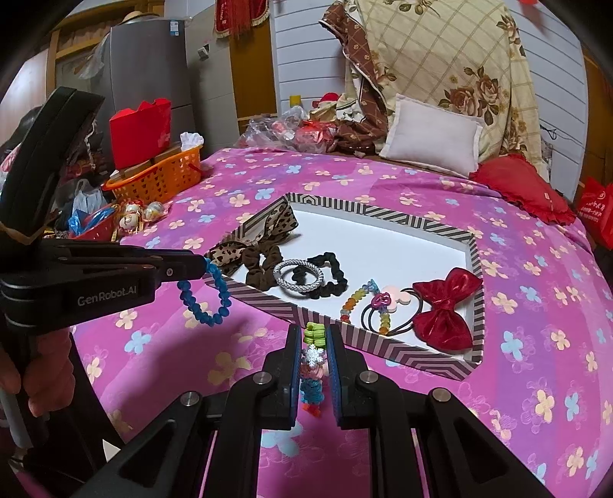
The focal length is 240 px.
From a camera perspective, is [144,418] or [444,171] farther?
[444,171]

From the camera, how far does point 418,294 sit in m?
0.255

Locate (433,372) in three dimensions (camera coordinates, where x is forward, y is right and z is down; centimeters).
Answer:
(18.6, 11.7, 9.5)

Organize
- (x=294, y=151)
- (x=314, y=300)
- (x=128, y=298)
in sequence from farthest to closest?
1. (x=294, y=151)
2. (x=314, y=300)
3. (x=128, y=298)

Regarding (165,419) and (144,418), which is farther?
(144,418)

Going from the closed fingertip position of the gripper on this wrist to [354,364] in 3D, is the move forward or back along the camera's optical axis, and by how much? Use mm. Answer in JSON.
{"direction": "back", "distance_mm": 44}

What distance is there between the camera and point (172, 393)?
0.603ft

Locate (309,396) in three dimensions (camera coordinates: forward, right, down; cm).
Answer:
(13.4, 0.0, 7.8)

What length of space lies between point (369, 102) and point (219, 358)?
42.72 inches

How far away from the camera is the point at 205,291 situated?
0.290 metres

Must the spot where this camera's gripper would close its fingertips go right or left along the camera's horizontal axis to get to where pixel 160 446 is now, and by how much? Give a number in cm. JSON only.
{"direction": "left", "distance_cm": 4.3}

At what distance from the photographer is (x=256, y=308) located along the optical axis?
265mm

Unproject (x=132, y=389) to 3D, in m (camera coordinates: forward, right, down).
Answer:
(0.180, -0.192, 0.128)

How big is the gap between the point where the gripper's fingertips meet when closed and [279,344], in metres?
0.110

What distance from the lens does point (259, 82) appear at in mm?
1079

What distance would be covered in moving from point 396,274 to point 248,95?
4.949ft

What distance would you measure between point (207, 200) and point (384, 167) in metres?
0.490

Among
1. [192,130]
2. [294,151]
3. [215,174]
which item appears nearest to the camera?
[215,174]

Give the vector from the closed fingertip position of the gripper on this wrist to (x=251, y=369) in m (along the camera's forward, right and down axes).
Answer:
(0.079, -0.056, 0.057)

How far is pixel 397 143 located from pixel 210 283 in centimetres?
90.3

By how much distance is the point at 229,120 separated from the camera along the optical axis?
1346 millimetres

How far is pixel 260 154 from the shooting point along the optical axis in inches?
33.25

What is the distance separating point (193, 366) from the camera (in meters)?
0.210

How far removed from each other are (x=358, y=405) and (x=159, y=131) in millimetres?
750

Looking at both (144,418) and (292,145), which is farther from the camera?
(292,145)

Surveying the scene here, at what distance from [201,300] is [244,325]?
7.6 cm

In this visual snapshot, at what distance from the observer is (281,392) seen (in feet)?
0.234
